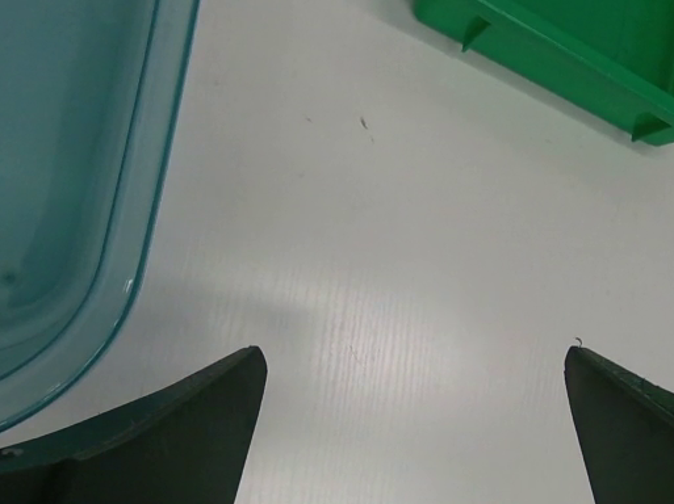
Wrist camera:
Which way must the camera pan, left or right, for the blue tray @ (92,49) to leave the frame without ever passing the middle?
right
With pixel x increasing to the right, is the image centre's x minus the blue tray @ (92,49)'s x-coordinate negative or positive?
positive
